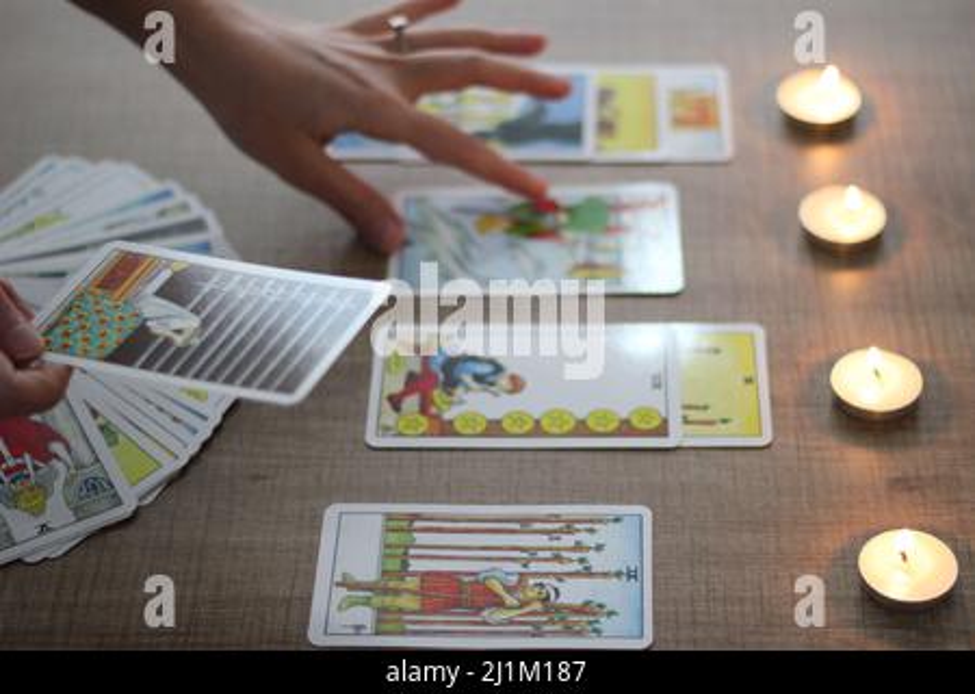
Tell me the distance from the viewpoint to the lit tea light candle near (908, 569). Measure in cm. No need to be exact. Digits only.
84
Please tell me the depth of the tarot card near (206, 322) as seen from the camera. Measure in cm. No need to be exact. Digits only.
87
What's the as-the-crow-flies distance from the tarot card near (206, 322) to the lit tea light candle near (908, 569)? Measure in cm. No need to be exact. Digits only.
28
